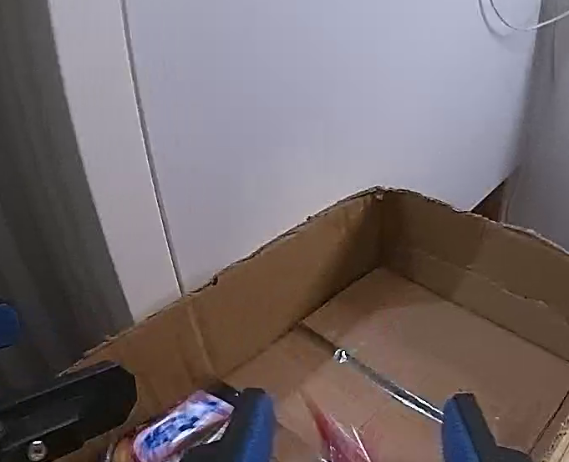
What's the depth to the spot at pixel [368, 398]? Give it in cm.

24.7

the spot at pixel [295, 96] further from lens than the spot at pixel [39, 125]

Yes

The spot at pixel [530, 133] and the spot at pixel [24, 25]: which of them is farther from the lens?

spot at pixel [530, 133]

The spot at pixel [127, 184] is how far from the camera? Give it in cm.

24.8

